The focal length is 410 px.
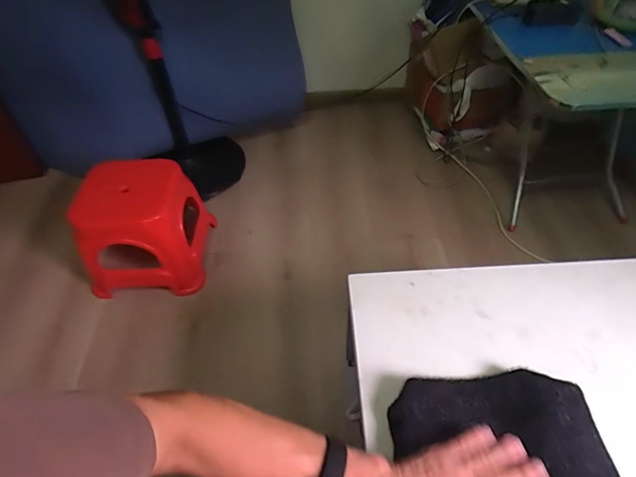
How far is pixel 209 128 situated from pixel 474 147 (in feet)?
3.01

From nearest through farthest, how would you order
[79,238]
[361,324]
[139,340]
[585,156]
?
[361,324]
[79,238]
[139,340]
[585,156]

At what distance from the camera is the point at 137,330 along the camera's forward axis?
110.0 cm

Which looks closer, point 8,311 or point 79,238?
point 79,238

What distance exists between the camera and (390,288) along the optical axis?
63.6 centimetres

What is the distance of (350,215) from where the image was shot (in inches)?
51.15

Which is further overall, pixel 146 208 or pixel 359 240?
pixel 359 240

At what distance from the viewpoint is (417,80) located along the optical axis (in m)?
1.56

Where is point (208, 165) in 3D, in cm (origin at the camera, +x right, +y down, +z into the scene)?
(-37.9, -25.2, 142.9)

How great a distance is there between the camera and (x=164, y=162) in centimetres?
108.8

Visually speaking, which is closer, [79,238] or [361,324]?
[361,324]

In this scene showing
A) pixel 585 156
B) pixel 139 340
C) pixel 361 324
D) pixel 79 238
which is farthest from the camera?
pixel 585 156

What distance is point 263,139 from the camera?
149.1 cm

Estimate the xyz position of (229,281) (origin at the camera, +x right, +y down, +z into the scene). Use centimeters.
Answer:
(-24.5, 11.9, 114.3)

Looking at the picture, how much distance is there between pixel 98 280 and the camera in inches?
42.73

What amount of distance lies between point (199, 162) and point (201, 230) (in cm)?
36.7

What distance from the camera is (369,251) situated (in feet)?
4.25

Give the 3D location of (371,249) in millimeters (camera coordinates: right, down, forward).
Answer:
(166, 34, 1298)

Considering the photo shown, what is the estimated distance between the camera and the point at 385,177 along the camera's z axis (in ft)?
4.65

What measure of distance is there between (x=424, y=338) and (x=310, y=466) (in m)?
0.27

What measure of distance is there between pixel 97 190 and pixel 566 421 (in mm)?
1081

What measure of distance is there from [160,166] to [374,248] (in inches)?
26.24

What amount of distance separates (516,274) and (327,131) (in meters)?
0.97
